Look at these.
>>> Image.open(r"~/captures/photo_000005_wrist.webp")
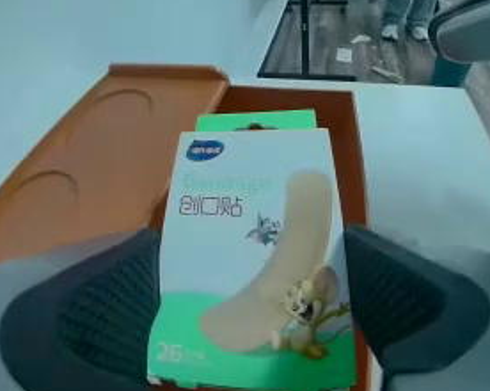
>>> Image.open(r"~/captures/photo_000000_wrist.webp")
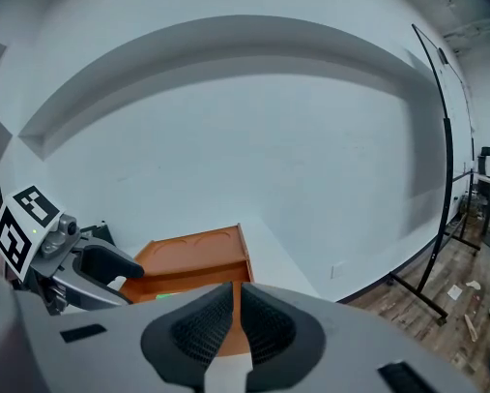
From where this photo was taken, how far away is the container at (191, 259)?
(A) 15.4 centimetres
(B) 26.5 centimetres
B
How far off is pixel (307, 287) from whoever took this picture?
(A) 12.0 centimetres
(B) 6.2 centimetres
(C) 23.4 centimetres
C
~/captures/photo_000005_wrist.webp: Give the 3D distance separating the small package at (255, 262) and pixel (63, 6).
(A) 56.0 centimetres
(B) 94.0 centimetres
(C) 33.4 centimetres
A
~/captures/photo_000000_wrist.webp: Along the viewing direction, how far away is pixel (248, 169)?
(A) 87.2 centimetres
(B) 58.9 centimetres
B
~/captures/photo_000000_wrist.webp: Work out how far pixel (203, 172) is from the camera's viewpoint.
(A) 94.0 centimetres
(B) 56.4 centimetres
B
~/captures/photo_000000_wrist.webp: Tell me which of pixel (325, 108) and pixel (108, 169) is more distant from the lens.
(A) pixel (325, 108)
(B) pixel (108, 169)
A
